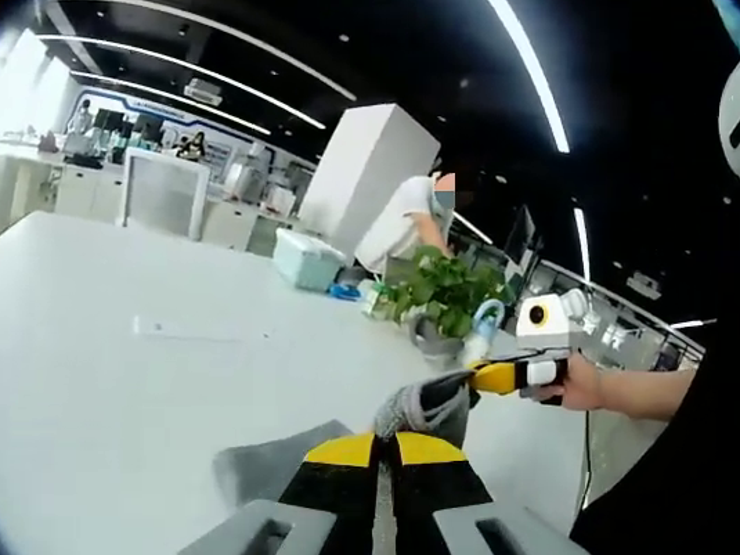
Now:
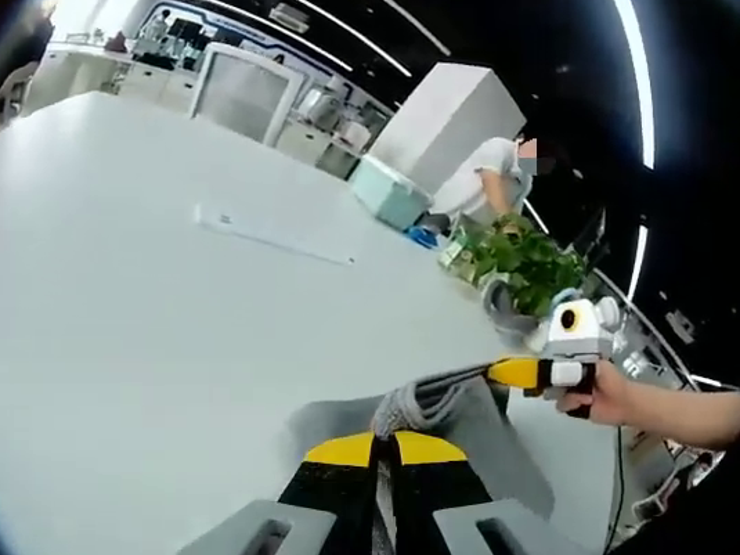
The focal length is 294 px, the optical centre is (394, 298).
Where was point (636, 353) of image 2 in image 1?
[612, 326]
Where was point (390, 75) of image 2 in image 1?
[306, 131]
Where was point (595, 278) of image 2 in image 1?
[547, 270]
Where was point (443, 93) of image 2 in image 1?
[356, 138]
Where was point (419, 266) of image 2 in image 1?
[343, 320]
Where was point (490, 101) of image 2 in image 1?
[401, 135]
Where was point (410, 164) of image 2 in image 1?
[337, 218]
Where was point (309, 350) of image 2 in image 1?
[230, 415]
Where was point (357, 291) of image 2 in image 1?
[272, 361]
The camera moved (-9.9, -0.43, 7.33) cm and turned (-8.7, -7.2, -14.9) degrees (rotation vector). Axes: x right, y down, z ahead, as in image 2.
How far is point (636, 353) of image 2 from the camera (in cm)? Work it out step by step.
Same point in image 1: (612, 326)
Lens distortion: too large to triangulate
Depth by eye ≈ 459.7 cm
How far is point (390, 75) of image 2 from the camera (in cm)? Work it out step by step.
Same point in image 1: (306, 131)
Lens distortion: too large to triangulate
Depth by eye ≈ 438.4 cm
